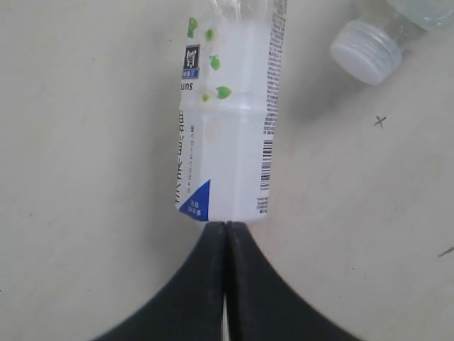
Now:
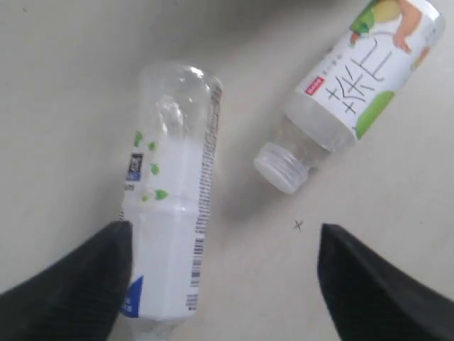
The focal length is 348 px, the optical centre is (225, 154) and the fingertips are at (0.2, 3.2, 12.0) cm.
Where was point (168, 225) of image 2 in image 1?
[233, 126]
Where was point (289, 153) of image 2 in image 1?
[379, 31]
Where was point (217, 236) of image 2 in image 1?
[285, 137]
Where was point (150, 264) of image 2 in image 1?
[217, 168]
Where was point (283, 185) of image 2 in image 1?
[369, 72]
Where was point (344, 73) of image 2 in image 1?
out of view
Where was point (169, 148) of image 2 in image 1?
[230, 36]
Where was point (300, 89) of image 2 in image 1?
out of view
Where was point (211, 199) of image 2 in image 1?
[278, 96]
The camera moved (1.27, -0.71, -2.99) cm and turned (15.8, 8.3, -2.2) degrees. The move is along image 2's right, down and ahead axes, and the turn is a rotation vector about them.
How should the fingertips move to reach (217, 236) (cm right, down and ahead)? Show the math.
Match in image 1: (285, 137)
Lens distortion: small
With the camera's turn undone = (285, 137) rotated by (-15.8, -8.3, 2.2) degrees = (233, 235)
Disparity in x = 233 − 217 = 16 px
Pixels from centre = 233 − 225 = 8 px
Depth = (focal length × move right − pixels from centre × move ahead) ÷ disparity = (348 × 1.27 − 8 × (-2.99)) ÷ 16 = (441.96 − (-23.92)) ÷ 16 = 465.88 ÷ 16 = 29.1 cm
Right of the camera = (x − centre x) × depth ÷ focal length = (217 − 225) × 29.1 ÷ 348 = -0.7 cm
Down from the camera = (y − centre y) × depth ÷ focal length = (236 − 154) × 29.1 ÷ 348 = 6.9 cm
From the fingertips = (right, down, depth) − fingertips = (-0.7, 6.9, 29.1) − (0.2, 3.2, 12.0) = (-0.9, 3.7, 17.1) cm
Between the fingers? no
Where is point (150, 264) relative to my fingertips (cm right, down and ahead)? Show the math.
Match in image 1: (217, 168)
Lens distortion: small
With the camera's turn undone = (217, 168) rotated by (-15.8, -8.3, 2.2) degrees = (161, 268)
Disparity in x = 161 − 150 = 11 px
Pixels from centre = 161 − 225 = -64 px
Depth = (focal length × move right − pixels from centre × move ahead) ÷ disparity = (348 × 1.27 − (-64) × (-2.99)) ÷ 11 = (441.96 − 191.36) ÷ 11 = 250.6 ÷ 11 = 22.8 cm
Right of the camera = (x − centre x) × depth ÷ focal length = (150 − 225) × 22.8 ÷ 348 = -4.9 cm
Down from the camera = (y − centre y) × depth ÷ focal length = (264 − 154) × 22.8 ÷ 348 = 7.2 cm
From the fingertips = (right, down, depth) − fingertips = (-4.9, 7.2, 22.8) − (0.2, 3.2, 12.0) = (-5.1, 4.0, 10.8) cm
Between the fingers? no
